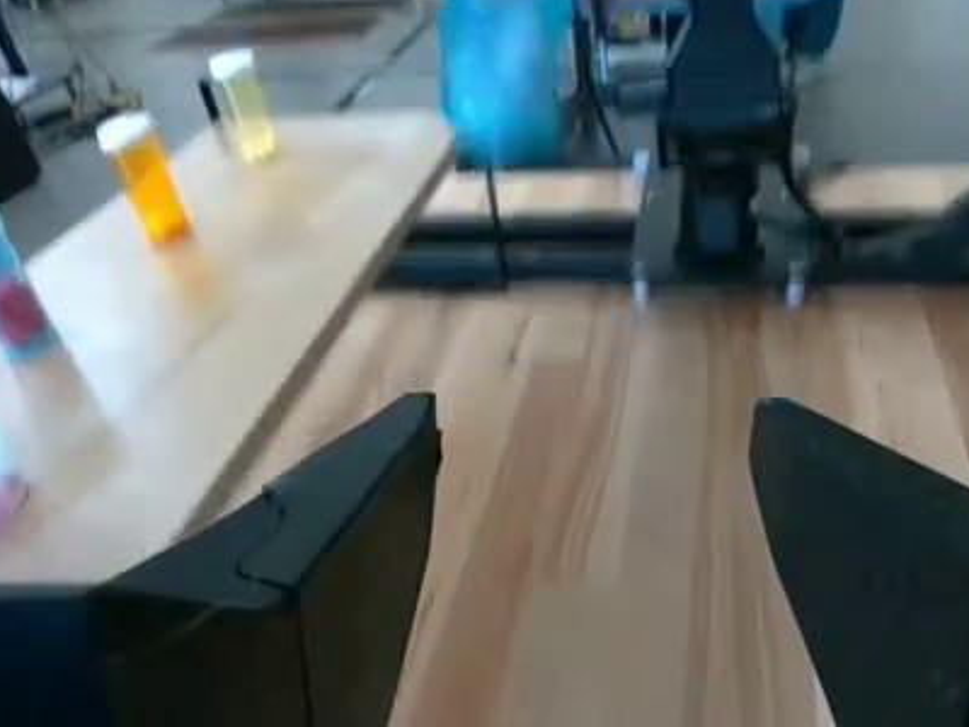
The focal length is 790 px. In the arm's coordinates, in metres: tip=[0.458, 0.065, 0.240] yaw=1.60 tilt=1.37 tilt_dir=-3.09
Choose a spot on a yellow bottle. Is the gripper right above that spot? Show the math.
Yellow bottle: pixel (127, 134)
Spot straight below the gripper: below the picture
Error right in the picture: about -0.219 m
Error up in the picture: about 0.285 m
Picture right, in the arm's axes = (cos(yaw), sin(yaw)) = (cos(1.60), sin(1.60)) = (-0.029, 1.000)
Picture up, in the arm's axes = (-sin(yaw), cos(yaw)) = (-1.000, -0.029)
Move = error right * picture right + error up * picture up = -0.219 * (-0.029, 1.000) + 0.285 * (-1.000, -0.029) = (-0.279, -0.227) m
New position = tip + move = (0.458, 0.065) + (-0.279, -0.227) = (0.179, -0.162) m
Distance to move = sqrt((-0.279)^2 + (-0.227)^2) = 0.360 m
Lined up (within 0.02 m)? 0.360 >= 0.02, so no
